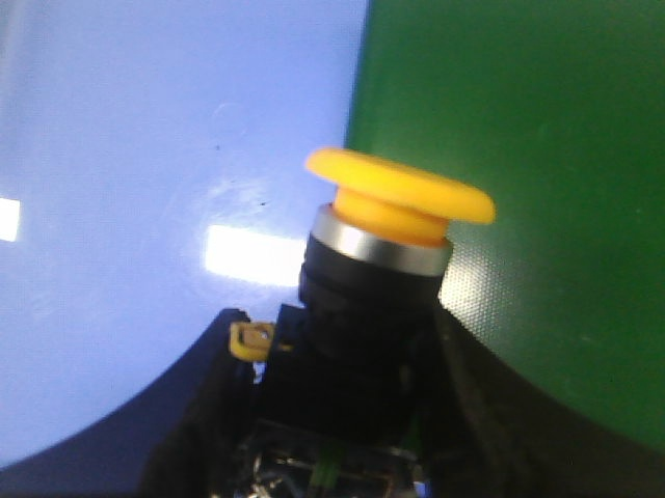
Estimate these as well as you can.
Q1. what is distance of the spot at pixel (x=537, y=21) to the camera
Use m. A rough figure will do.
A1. 0.16 m

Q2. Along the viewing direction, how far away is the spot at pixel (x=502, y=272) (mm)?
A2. 151 mm

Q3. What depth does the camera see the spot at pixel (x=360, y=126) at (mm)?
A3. 164 mm

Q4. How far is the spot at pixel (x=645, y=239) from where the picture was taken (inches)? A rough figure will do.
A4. 6 in

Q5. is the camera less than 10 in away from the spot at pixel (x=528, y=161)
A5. yes

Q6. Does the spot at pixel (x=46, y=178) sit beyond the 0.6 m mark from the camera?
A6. no

